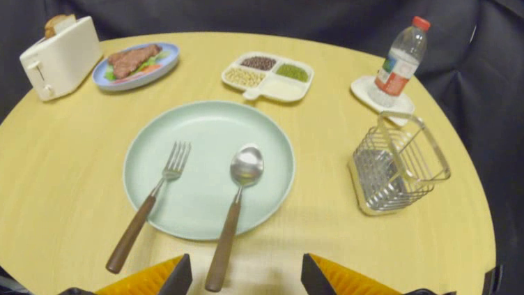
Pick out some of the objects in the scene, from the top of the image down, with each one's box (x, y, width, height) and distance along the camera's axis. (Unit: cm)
- plastic water bottle: [369, 17, 61, 90], 27.7 cm
- blue oval plate: [92, 43, 88, 48], 41.3 cm
- cooked steak: [107, 44, 55, 35], 38.2 cm
- white divided dish: [222, 52, 92, 51], 38.7 cm
- white divided dish: [350, 75, 65, 51], 42.5 cm
- light green plate: [123, 101, 172, 140], 24.0 cm
- fork with brown handle: [106, 142, 85, 131], 26.8 cm
- spoon with brown handle: [205, 144, 59, 148], 26.4 cm

